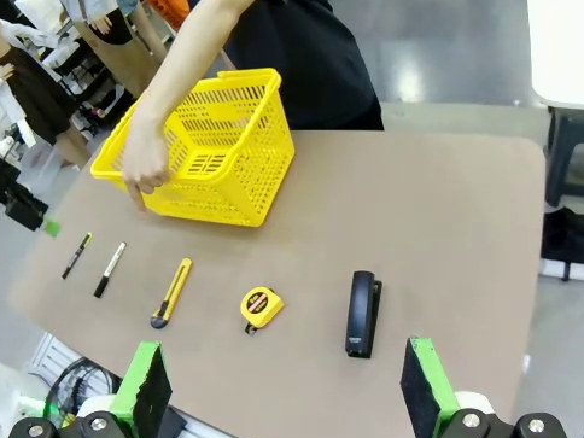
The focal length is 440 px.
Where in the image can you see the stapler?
[362,314]

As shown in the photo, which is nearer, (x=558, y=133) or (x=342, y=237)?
(x=342, y=237)

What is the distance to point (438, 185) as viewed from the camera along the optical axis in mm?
702

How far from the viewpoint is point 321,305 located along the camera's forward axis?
0.66m

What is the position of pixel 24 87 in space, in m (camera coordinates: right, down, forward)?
(-1.422, -0.702, 1.961)

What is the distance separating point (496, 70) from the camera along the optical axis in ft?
6.79

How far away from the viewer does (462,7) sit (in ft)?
8.18

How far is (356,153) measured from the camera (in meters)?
0.81

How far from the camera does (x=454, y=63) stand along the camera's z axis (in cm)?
221.5

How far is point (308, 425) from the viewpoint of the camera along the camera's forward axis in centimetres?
55.9

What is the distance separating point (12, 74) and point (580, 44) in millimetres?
2420

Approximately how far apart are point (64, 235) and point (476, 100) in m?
1.91

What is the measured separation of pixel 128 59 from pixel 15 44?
2.313ft

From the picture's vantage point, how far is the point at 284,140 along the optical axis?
2.622ft

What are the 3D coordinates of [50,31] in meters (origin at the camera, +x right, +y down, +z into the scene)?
(-1.508, -1.172, 2.276)

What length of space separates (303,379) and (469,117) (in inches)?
68.56

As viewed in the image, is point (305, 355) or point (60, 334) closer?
point (305, 355)

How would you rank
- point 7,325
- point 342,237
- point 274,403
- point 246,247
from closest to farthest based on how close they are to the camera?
point 274,403 < point 342,237 < point 246,247 < point 7,325
